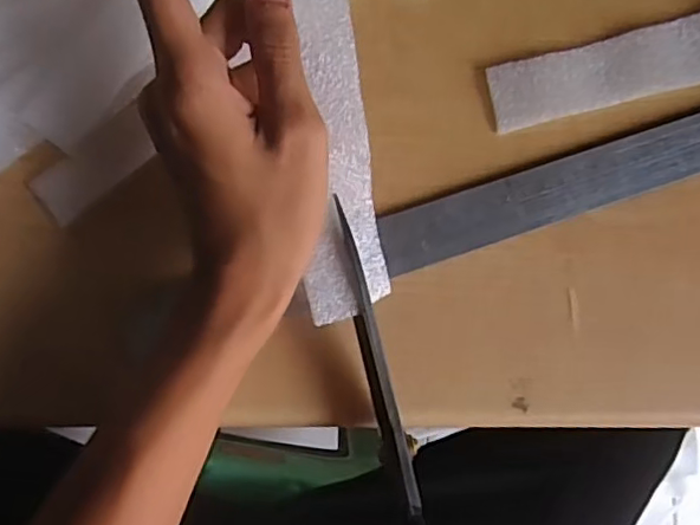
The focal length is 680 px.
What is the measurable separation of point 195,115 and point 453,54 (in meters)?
0.161

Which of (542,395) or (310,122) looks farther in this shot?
(542,395)

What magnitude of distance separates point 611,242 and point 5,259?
29.2 centimetres

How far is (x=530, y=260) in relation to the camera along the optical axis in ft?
1.096

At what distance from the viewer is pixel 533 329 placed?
332 millimetres

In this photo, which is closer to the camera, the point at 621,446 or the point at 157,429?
the point at 157,429

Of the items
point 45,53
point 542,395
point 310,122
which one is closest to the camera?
point 310,122

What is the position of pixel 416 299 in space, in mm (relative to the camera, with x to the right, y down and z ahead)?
(32, 18, 325)

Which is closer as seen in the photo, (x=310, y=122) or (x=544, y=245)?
(x=310, y=122)

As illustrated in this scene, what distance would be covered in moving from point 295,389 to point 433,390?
66 millimetres

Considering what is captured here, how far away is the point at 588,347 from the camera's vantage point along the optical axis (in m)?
0.335

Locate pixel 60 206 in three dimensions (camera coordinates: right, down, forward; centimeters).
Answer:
(-13.5, -2.6, 31.1)

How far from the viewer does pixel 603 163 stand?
1.121ft

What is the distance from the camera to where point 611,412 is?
13.15 inches

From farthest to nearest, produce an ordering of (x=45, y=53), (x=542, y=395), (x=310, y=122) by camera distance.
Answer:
1. (x=542, y=395)
2. (x=45, y=53)
3. (x=310, y=122)

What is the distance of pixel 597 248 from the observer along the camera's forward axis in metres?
0.338

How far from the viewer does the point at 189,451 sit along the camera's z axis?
0.269 m

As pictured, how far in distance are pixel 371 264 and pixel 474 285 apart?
0.189 ft

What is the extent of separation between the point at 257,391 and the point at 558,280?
156 millimetres

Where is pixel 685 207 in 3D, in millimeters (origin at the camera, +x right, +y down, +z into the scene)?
(166, -27, 343)

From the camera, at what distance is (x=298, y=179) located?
24.6 cm

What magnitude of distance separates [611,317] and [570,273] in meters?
0.030

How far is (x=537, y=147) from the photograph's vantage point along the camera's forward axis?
33.8 centimetres
